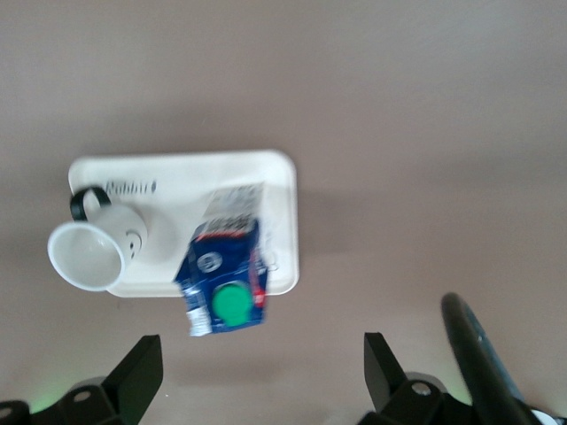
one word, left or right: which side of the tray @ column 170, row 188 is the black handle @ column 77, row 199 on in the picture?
left
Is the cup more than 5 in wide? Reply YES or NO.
NO.
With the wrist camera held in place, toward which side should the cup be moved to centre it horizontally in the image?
right
